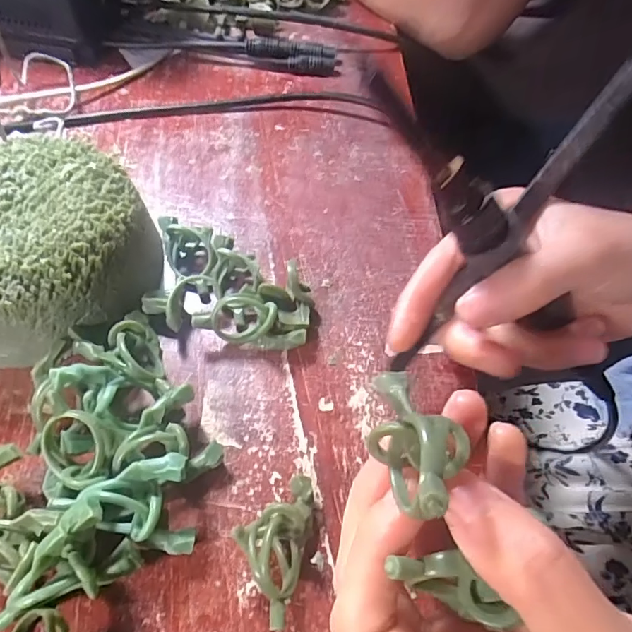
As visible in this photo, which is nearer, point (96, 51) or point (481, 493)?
point (481, 493)

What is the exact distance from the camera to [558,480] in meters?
0.322

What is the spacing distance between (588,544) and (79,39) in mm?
464

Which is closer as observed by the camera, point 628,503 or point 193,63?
point 628,503

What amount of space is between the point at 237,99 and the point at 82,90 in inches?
4.04

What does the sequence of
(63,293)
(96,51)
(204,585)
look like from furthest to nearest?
(96,51) > (63,293) > (204,585)

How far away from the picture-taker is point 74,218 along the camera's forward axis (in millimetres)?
199

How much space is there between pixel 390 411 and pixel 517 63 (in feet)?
1.493

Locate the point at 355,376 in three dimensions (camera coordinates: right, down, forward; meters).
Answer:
(0.018, 0.028, 0.222)

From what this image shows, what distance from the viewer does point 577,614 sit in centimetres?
10.0

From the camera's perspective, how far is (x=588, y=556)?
28.8 cm

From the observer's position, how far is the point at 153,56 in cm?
34.8

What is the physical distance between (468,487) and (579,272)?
3.90 inches

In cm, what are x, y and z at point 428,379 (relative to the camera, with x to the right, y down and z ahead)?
(5.2, 3.0, 22.5)

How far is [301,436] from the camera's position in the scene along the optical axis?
20.4 centimetres

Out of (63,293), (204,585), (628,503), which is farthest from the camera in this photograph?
(628,503)

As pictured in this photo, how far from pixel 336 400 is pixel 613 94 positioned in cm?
16.8

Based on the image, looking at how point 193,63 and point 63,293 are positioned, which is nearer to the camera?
point 63,293

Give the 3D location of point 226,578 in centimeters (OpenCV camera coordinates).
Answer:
(-3.3, 9.6, 17.1)

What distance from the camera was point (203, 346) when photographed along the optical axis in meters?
0.223

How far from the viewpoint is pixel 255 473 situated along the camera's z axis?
0.193 metres

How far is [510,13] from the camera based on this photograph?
381 millimetres

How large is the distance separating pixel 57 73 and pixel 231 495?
316 millimetres
